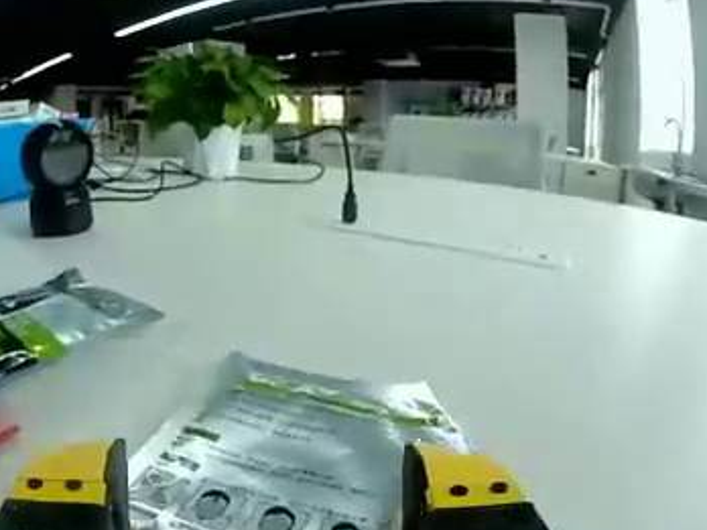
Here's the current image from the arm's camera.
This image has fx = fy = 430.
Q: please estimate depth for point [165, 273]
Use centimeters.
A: 33.0 cm
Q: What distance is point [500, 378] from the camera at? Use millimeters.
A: 211 mm
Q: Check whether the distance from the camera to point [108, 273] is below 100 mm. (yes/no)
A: no
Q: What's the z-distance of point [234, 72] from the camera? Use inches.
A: 32.0 in
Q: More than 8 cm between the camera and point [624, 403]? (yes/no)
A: yes
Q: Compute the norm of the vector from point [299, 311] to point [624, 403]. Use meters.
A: 0.205 m
